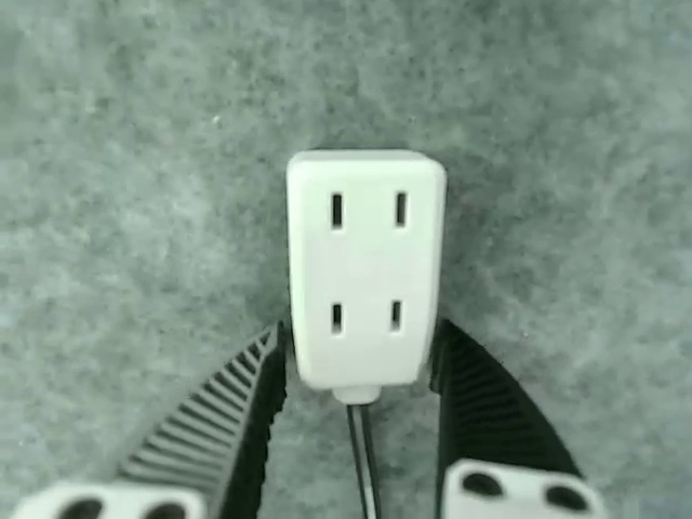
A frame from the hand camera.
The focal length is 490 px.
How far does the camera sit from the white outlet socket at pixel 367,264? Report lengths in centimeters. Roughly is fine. I'd estimate 10 cm.
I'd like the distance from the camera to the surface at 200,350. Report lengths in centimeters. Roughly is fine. Its depth is about 13 cm.
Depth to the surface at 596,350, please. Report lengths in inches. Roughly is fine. Looks like 5 in.
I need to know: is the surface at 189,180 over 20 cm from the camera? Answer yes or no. no
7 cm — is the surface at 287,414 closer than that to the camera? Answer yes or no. no
